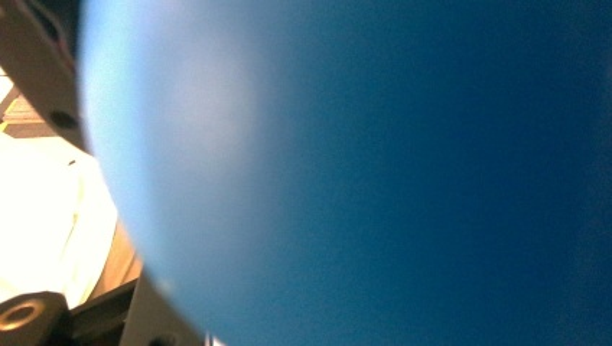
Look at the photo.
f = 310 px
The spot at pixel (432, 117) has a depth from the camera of 0.039 meters.
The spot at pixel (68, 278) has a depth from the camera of 0.315 meters.
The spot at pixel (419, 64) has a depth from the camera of 0.038 meters.
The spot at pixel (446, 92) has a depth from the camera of 0.039 meters.
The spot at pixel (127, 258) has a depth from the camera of 0.349 meters.
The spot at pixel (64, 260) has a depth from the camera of 0.319 meters.
